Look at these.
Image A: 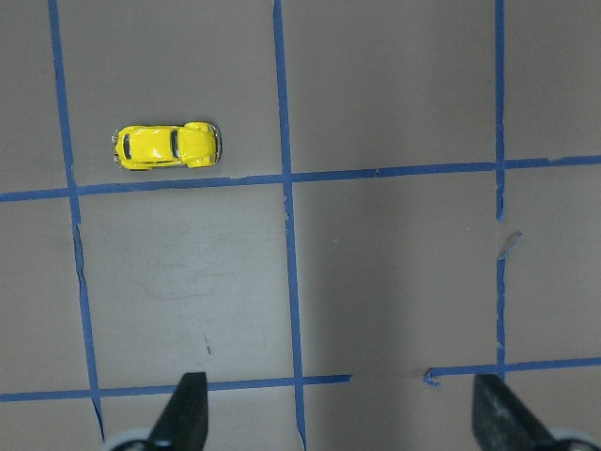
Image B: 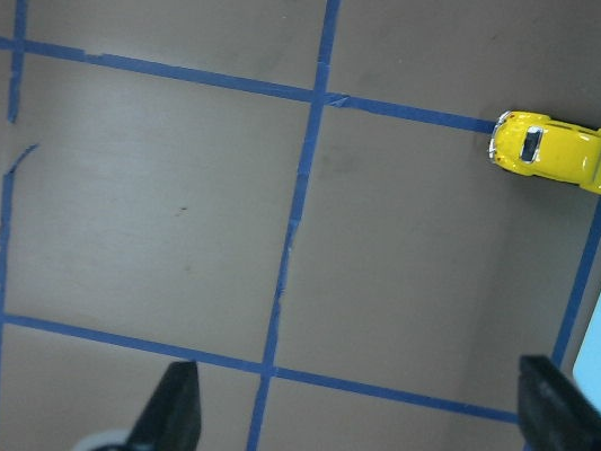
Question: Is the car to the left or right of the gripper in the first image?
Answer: Left.

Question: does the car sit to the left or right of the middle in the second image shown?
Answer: Right.

